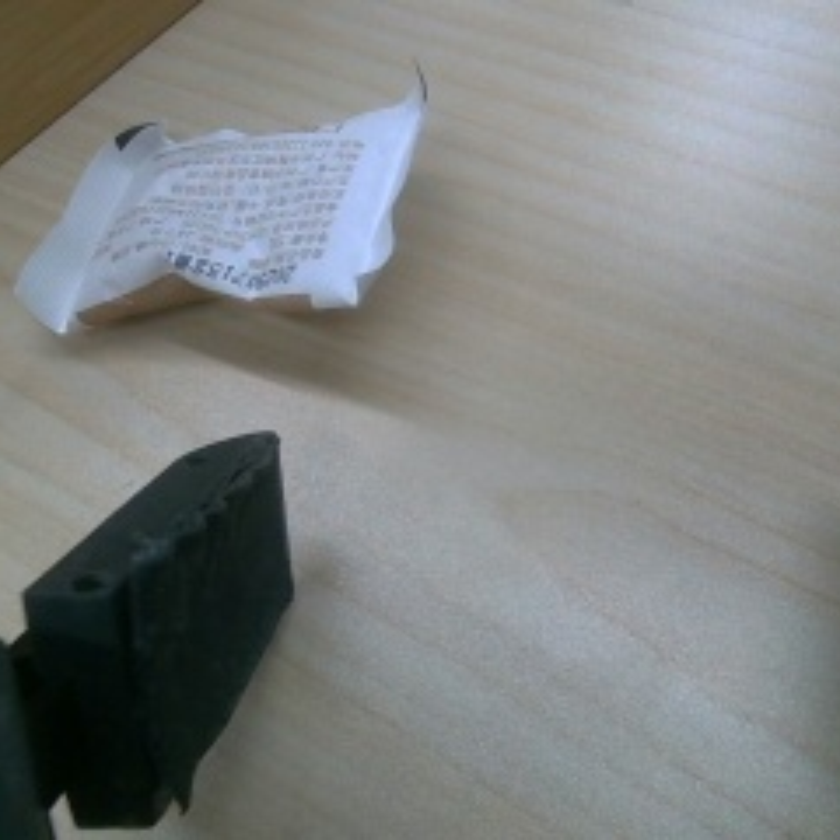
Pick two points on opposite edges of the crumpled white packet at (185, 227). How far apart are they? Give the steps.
Real span: about 6.1 cm
Edge pixels: (30, 259), (404, 183)
Apparent span = sqrt((404 - 30)^2 + (259 - 183)^2) = 382 px
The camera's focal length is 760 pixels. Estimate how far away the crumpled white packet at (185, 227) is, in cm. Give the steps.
Depth = focal length * real span / apparent span = 760 * 6.1 / 382 = 12.1 cm
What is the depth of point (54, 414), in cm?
11.8
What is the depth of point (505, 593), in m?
0.105
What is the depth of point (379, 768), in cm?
9.4
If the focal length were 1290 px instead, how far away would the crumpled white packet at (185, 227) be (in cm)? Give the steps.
Depth = focal length * real span / apparent span = 1290 * 6.1 / 382 = 20.6 cm
